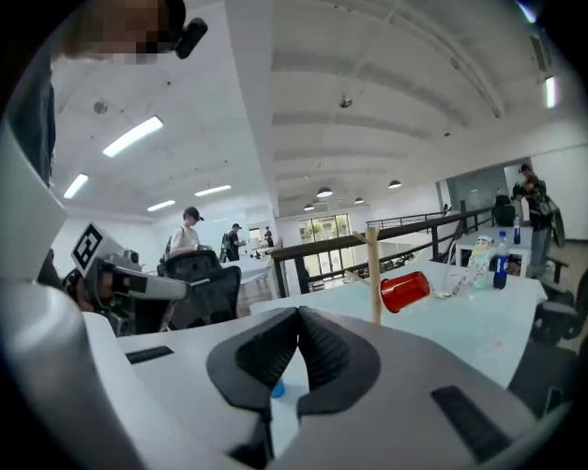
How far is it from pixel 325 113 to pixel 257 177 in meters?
3.25

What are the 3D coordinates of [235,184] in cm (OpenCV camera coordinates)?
(-225.5, -196.0, 514.3)

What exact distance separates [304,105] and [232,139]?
2.01 meters

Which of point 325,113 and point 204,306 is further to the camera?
point 325,113

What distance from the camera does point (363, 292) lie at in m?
0.65

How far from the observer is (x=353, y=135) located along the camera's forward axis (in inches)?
143.64

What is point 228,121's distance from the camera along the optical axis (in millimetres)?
2611

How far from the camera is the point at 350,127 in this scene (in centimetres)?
329.3

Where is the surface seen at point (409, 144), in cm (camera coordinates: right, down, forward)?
(425.6, -340.0, 384.5)

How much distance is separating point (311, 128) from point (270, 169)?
2155 millimetres

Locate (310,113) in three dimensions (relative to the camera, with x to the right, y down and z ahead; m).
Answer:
(0.378, -2.941, 2.797)

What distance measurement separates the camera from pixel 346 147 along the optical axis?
13.838 ft

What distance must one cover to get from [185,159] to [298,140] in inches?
133.52

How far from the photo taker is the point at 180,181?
13.836 feet

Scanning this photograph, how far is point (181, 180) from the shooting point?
4184 mm

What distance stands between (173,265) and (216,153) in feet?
13.92

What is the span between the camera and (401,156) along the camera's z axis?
4.62 meters

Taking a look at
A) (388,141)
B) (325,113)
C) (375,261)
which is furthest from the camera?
(388,141)

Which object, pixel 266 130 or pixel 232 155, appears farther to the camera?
pixel 232 155

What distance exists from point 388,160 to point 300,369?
7096 millimetres

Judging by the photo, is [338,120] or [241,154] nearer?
[338,120]

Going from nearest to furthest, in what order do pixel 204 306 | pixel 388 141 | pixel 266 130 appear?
pixel 204 306, pixel 266 130, pixel 388 141

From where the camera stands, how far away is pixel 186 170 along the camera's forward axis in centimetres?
379.5
